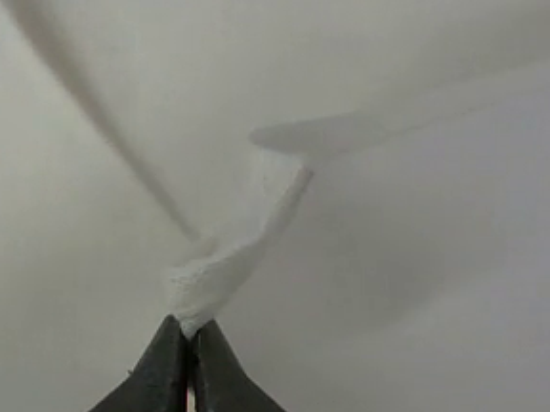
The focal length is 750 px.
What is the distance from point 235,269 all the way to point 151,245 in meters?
0.035

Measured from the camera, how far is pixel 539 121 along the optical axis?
26.7 centimetres

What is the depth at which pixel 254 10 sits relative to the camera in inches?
11.72

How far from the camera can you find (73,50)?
309mm

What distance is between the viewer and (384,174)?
27.3cm

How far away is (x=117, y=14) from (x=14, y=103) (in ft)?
0.189

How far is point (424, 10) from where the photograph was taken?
285 millimetres

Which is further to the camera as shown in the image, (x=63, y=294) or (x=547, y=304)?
(x=63, y=294)

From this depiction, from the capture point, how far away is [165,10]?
30.5cm

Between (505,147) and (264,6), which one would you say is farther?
(264,6)

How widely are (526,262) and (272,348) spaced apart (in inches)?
3.58

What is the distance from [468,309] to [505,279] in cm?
1.6

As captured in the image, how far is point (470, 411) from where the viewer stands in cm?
25.2

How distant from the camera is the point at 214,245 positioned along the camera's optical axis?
0.277 metres

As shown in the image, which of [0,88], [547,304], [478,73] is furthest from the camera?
[0,88]

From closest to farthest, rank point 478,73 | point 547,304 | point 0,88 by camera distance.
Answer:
point 547,304 → point 478,73 → point 0,88

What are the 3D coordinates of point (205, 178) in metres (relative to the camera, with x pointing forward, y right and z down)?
(0.285, -0.027, -0.010)

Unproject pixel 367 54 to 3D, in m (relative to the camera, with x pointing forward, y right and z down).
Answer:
(0.285, 0.034, -0.056)

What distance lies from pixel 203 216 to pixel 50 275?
0.218ft

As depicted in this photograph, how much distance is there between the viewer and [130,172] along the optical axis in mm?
292

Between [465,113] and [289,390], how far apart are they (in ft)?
0.379

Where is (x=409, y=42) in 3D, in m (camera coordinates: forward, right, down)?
(0.283, 0.049, -0.060)
